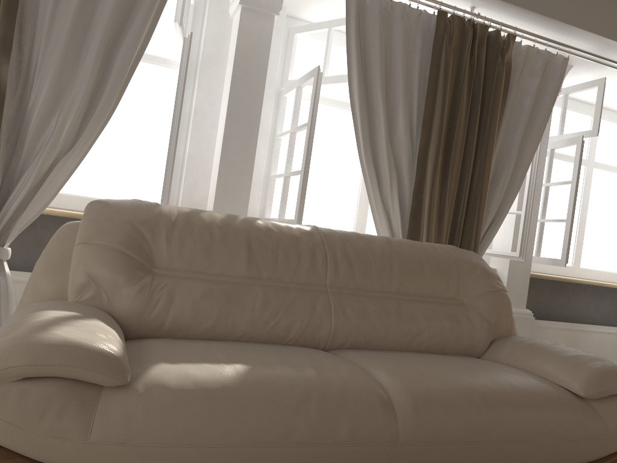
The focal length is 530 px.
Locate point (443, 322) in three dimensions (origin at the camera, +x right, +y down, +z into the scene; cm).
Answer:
(53, 36, 212)

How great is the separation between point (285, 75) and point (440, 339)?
219 cm

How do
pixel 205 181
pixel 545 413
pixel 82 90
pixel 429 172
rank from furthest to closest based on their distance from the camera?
pixel 205 181 → pixel 429 172 → pixel 82 90 → pixel 545 413

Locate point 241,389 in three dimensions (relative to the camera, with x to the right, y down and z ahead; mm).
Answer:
(-170, 398, 1349)

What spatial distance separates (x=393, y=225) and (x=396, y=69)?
0.87m

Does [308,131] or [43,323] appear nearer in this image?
[43,323]

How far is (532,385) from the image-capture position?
5.75 feet

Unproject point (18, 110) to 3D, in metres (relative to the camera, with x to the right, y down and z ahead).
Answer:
(-1.30, -0.54, 2.39)

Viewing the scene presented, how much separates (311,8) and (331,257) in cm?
206

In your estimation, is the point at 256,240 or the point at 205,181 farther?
the point at 205,181

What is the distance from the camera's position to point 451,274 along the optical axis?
89.7 inches

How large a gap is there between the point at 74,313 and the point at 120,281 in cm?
29

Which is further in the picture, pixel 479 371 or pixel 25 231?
pixel 25 231

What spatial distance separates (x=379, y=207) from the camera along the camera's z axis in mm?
2977

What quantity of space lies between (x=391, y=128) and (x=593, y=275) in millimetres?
2789

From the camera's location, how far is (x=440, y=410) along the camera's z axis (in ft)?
5.00

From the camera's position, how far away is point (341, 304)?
1992 mm

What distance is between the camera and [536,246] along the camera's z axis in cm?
401

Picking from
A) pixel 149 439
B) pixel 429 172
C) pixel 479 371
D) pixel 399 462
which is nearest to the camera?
pixel 149 439

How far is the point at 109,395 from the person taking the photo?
1240mm

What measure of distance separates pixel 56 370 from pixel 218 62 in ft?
8.40

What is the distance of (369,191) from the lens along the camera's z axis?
9.79 ft

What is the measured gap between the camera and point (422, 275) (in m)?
2.21
